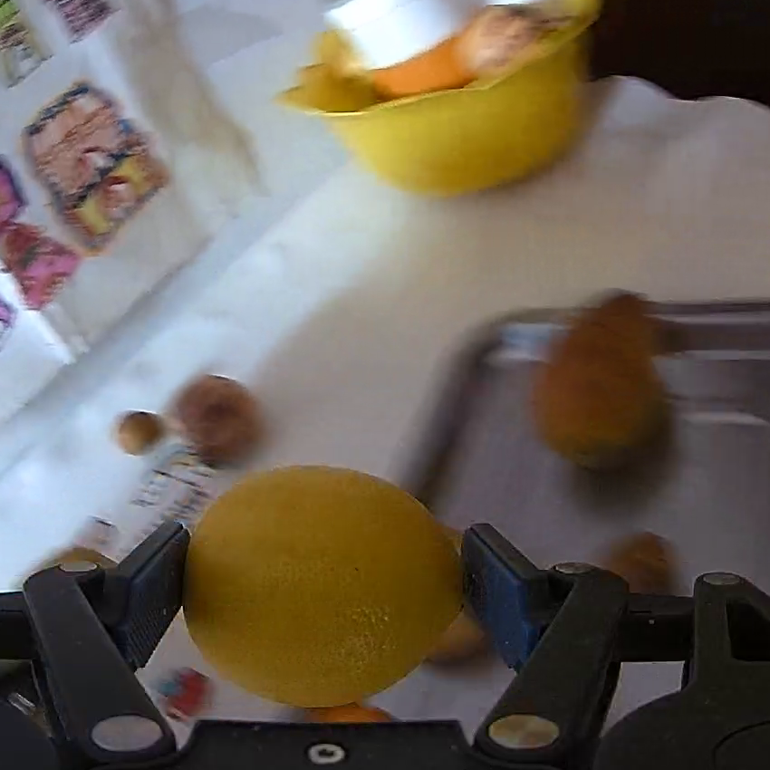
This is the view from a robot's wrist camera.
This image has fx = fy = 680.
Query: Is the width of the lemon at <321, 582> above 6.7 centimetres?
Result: No
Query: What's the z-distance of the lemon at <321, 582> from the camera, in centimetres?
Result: 11.6 centimetres from the camera.
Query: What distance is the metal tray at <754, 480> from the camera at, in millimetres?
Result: I'd estimate 215 millimetres.
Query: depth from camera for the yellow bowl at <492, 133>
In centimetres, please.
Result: About 36.7 centimetres.
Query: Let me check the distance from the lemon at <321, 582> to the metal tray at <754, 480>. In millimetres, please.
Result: Around 189 millimetres, point to point.
